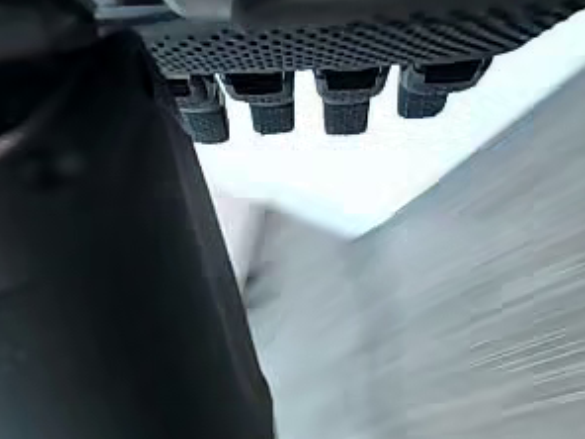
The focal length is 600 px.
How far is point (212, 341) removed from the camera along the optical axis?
70 millimetres

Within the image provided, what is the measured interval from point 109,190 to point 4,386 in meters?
0.021

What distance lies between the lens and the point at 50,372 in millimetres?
56

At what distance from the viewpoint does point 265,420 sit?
0.296ft

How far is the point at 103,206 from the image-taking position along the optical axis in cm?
5.5

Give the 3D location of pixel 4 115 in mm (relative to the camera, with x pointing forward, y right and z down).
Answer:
(53, -25, -9)

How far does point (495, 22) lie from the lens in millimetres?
67

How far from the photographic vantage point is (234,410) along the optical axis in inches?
2.94

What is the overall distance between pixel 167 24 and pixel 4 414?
1.68 inches

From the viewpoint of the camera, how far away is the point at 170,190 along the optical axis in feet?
0.206

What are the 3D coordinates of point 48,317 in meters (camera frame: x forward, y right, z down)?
(0.054, -0.022, 0.009)

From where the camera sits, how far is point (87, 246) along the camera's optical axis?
0.055 m

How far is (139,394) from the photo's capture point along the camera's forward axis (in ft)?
0.201

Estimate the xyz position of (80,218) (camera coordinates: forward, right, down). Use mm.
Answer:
(53, -19, 0)

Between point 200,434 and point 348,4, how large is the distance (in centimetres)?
5.0
